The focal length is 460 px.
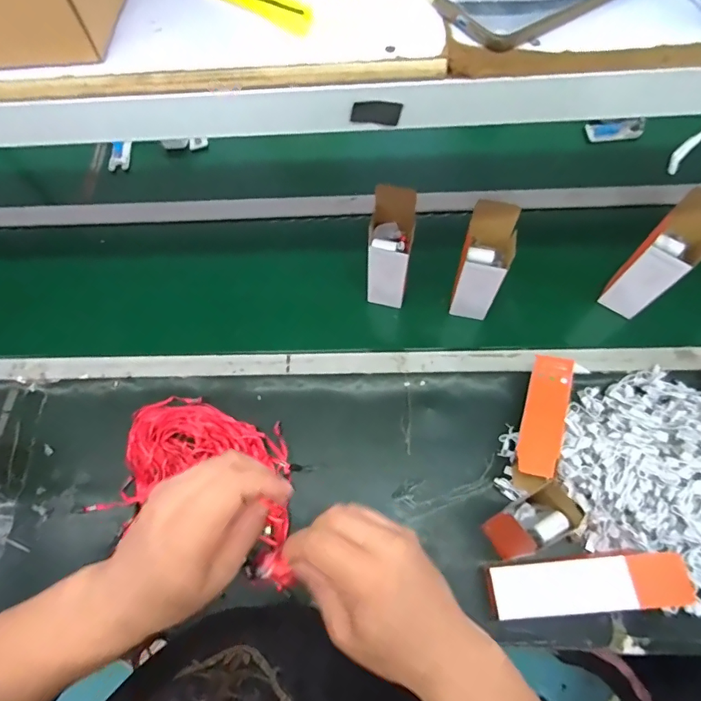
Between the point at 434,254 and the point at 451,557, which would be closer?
the point at 451,557

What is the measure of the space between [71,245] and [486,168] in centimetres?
96.5

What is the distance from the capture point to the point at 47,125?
1.241 ft

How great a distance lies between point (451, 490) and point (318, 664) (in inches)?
16.33

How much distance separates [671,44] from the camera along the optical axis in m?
0.32

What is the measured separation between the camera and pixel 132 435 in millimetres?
778

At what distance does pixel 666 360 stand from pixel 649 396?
0.09 m

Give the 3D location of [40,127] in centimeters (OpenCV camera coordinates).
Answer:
(-25.4, -18.3, 37.9)

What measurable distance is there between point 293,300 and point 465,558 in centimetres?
58.0

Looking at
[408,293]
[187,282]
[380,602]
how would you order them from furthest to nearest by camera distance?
1. [187,282]
2. [408,293]
3. [380,602]

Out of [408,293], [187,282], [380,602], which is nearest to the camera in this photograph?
[380,602]

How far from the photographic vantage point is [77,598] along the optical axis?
29.9cm

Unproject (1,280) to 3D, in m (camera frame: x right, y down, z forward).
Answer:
(-0.842, -0.168, 1.116)

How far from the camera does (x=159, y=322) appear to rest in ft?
3.46

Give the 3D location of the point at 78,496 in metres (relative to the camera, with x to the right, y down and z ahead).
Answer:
(-0.454, 0.243, 0.770)

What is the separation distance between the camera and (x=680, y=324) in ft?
3.04

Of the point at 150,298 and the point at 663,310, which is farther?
the point at 150,298

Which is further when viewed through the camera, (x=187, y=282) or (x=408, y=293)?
(x=187, y=282)

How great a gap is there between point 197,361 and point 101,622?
60.3 centimetres

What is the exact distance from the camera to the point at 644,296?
75.3 centimetres

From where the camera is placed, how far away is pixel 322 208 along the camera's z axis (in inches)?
37.48

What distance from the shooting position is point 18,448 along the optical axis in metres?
0.81

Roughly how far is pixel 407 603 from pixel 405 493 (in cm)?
45.8
